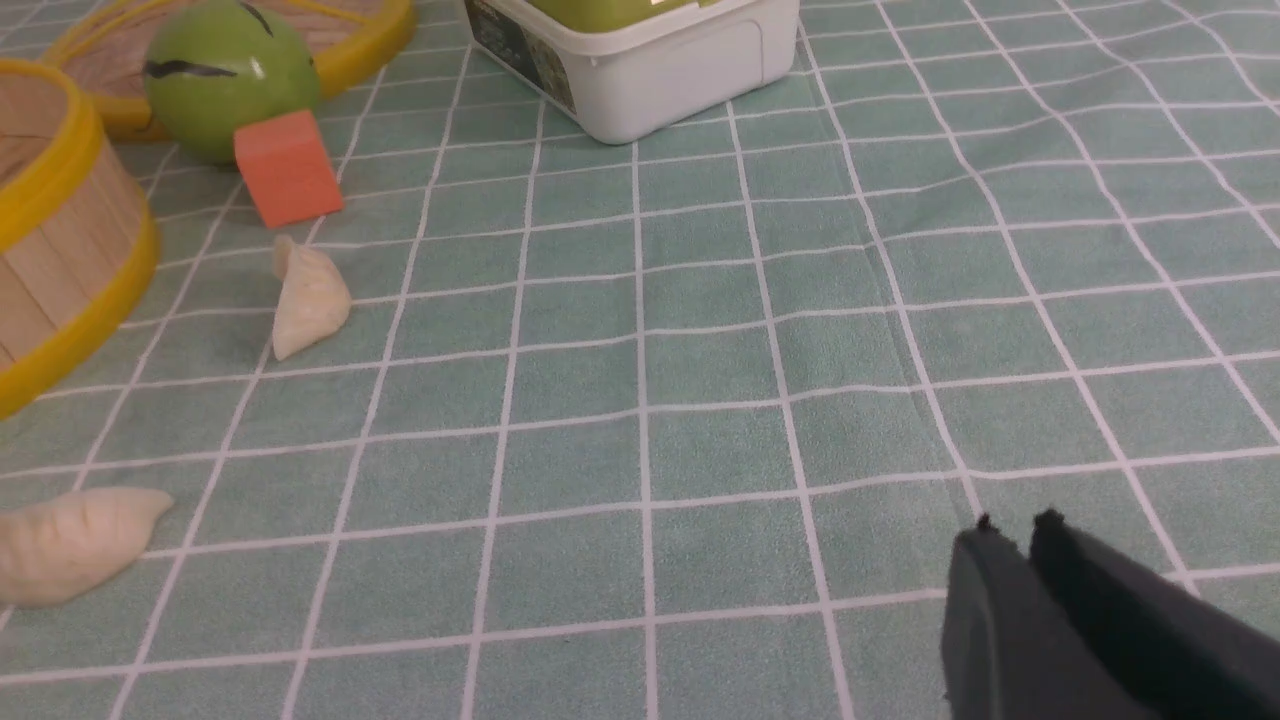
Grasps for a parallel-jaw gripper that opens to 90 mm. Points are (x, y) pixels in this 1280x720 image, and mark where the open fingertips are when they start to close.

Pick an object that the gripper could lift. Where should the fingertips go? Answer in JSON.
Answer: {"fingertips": [[265, 308], [375, 279]]}

